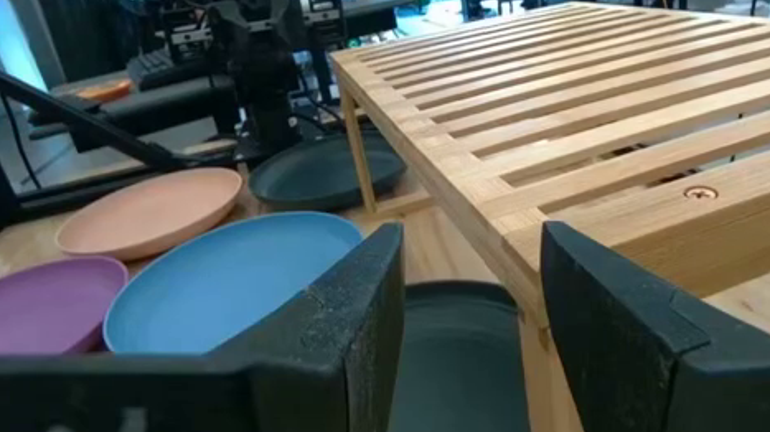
Q: Please state the horizontal and vertical adjustment that aligns the gripper's axis with the blue plate near (225,279). (in centimetres) No need to be exact. Answer in JSON. Positive means right and down.
A: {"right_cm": -19, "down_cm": 21}
Q: how far in front of the tool tip is the blue plate near (225,279), along the approach
(in centimetres) No need to be exact. Answer in JSON.
A: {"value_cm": 30}
